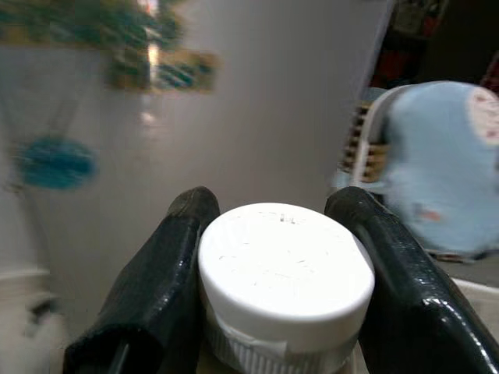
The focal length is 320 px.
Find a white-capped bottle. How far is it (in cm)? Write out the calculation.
Location: (284, 272)
Edge pixels: (203, 288), (373, 288)
Span in the image = 373 - 203 = 170 px
Real span ≈ 3.3 cm
Distance from the camera = focal length · real span / span in the image = 320 · 3.3 / 170 = 6.2 cm
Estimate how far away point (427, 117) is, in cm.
84.7
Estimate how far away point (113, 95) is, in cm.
29.6
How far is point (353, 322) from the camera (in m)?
0.058
